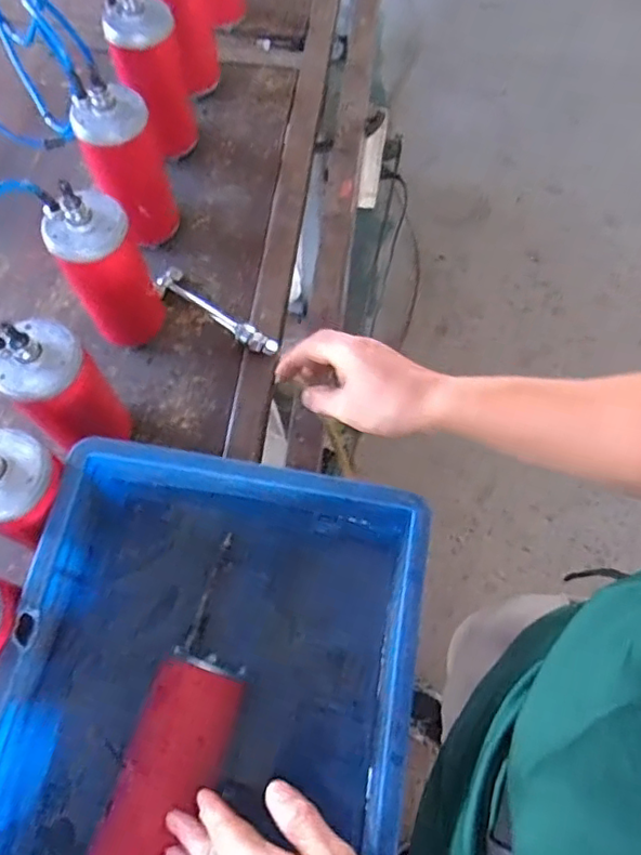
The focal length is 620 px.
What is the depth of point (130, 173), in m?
0.659
